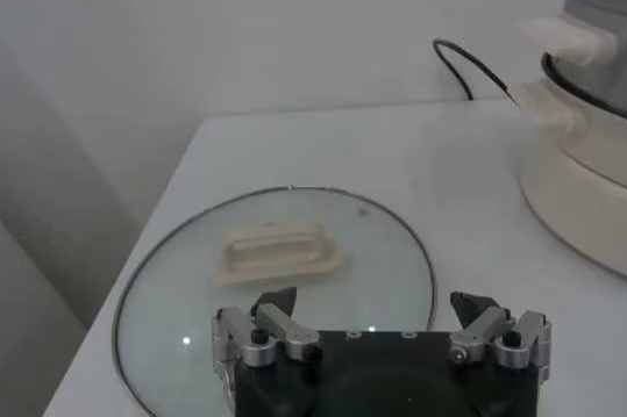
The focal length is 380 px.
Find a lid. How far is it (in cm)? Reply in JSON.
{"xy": [371, 292], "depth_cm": 34.6}
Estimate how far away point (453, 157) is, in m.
0.525
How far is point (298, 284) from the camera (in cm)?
35.2
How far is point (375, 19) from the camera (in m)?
0.571
